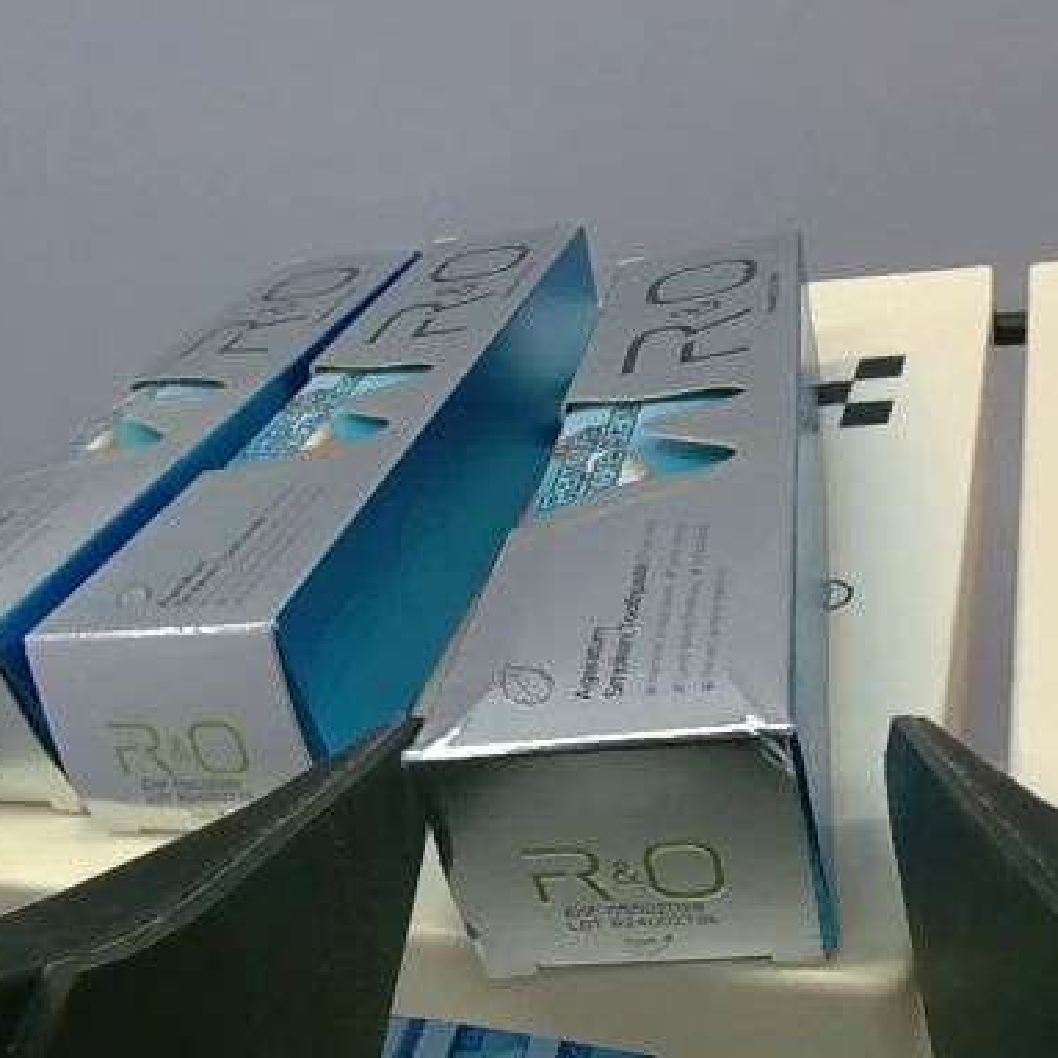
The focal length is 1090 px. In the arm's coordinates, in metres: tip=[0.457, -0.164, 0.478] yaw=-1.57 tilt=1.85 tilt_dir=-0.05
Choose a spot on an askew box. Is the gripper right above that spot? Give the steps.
Askew box: at (617, 761)
Going straight down, the gripper lands at: (648, 743)
Gap right in the picture ≈ 0.000 m
Gap up in the picture ≈ -0.019 m
Picture right, in the arm's axes = (cos(yaw), sin(yaw)) = (cos(-1.57), sin(-1.57)) = (0.001, -1.000)
Picture up, in the arm's axes = (-sin(yaw), cos(yaw)) = (1.000, 0.001)
Move = gap right × picture right + gap up × picture up = 0.000 × (0.001, -1.000) + (-0.019) × (1.000, 0.001) = (-0.019, 0.000) m
New position = tip + move = (0.457, -0.164) + (-0.019, 0.000) = (0.438, -0.164) m
Distance to move = √((-0.019)² + 0.000²) = 0.019 m
Lined up (within 0.02 m)? 0.019 < 0.02, so yes
